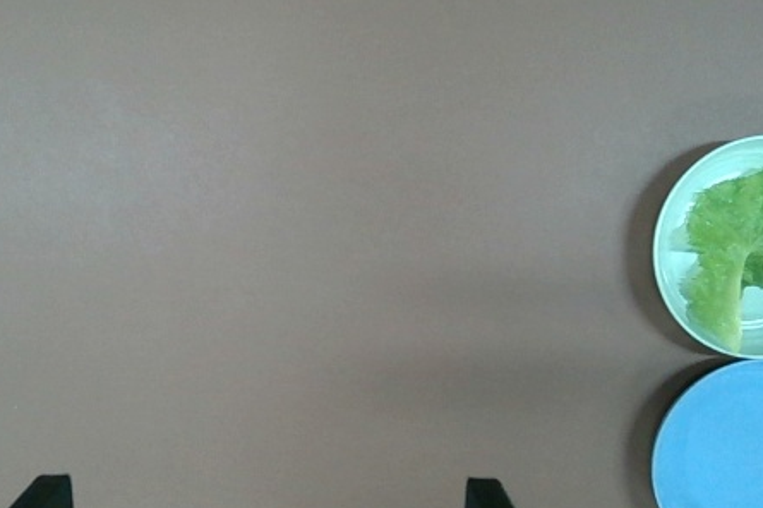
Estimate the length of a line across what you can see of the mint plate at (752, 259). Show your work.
Physical span ≈ 19.6 cm
Edges: (752, 138), (752, 357)
Apparent span = 357 - 138 = 219 px
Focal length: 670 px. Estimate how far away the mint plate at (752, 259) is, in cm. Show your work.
Distance from the camera = focal length × physical span / apparent span = 670 × 19.6 / 219 = 60.0 cm
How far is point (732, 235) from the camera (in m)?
0.59
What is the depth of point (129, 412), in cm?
62.1
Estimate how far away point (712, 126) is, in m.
0.60
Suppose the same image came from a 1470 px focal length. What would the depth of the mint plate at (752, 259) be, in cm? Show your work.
Distance from the camera = focal length × physical span / apparent span = 1470 × 19.6 / 219 = 131.6 cm
